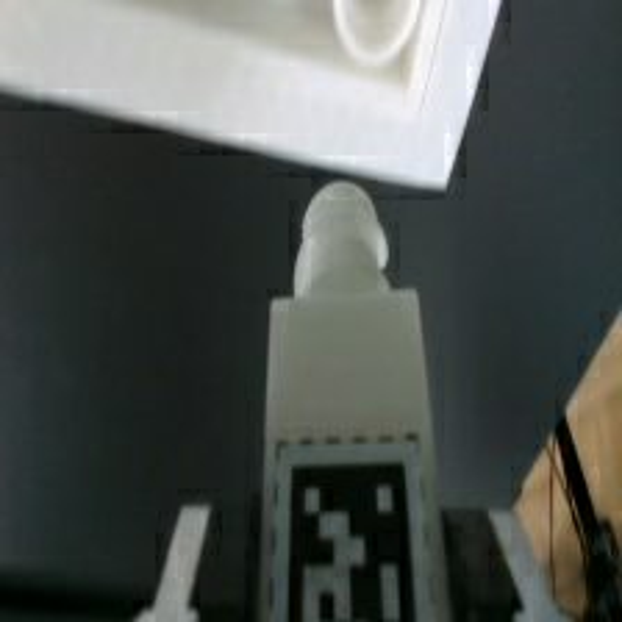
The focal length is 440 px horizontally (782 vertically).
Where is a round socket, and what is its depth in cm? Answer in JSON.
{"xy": [379, 26], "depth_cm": 17.3}
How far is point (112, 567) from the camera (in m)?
0.39
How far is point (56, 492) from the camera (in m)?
0.34
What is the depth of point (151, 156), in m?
0.22
